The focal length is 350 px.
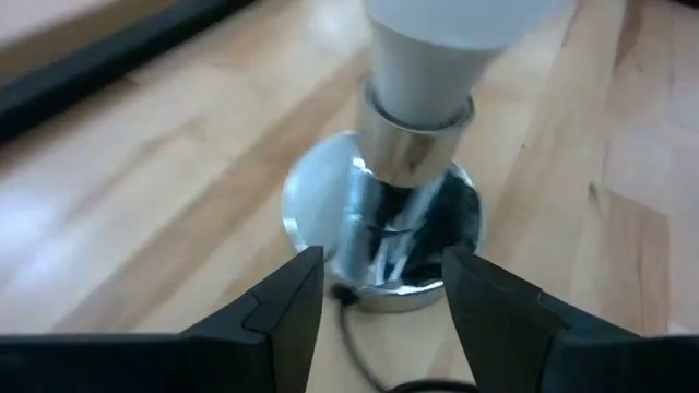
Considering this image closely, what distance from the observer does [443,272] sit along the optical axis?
0.103m

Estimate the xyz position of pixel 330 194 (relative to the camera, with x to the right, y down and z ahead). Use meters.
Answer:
(-0.010, -0.002, 0.168)

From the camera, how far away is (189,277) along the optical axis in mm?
157

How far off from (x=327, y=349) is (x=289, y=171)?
9.6cm

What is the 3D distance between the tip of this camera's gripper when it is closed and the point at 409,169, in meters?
0.043

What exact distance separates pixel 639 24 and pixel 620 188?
25.1 cm

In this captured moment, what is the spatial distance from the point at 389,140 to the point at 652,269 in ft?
0.548

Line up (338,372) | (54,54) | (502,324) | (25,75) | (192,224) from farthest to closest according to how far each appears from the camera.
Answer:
(54,54), (25,75), (192,224), (338,372), (502,324)

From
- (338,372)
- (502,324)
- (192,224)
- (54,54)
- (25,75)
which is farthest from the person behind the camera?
(54,54)

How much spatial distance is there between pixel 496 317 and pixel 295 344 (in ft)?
0.139

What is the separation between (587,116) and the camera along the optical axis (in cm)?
25.7

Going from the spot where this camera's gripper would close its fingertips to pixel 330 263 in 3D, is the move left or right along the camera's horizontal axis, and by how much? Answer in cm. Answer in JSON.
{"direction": "left", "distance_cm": 1.9}

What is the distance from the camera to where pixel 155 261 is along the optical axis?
0.525 feet

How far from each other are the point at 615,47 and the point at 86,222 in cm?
42.7

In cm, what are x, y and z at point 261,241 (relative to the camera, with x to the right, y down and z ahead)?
(-4.4, 2.0, 17.1)

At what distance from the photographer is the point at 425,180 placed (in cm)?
14.6

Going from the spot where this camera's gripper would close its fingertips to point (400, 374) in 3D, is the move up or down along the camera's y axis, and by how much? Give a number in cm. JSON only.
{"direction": "down", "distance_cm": 5.2}

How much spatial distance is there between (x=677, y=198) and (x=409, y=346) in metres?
0.201

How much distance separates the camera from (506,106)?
0.828 feet

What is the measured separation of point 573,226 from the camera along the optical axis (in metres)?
0.196

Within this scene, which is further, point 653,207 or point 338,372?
point 653,207

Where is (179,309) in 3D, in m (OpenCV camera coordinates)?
(-0.073, 0.046, 0.149)

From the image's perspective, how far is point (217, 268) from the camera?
16.1 cm

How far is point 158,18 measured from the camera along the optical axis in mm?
246

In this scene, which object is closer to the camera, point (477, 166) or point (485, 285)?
point (485, 285)

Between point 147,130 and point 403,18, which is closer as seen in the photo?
point 403,18

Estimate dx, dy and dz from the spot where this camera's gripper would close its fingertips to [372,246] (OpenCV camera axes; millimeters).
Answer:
(-1, 1, 46)
